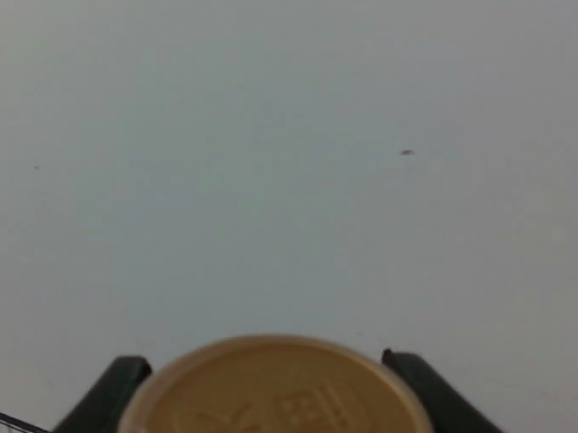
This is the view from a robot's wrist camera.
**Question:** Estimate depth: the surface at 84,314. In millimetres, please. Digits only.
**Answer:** 576

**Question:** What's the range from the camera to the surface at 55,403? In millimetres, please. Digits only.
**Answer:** 642

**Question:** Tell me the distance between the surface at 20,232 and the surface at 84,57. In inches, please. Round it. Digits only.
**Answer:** 7

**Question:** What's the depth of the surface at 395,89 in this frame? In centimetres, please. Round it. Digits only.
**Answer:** 39

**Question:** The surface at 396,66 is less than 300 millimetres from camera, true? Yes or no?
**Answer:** No

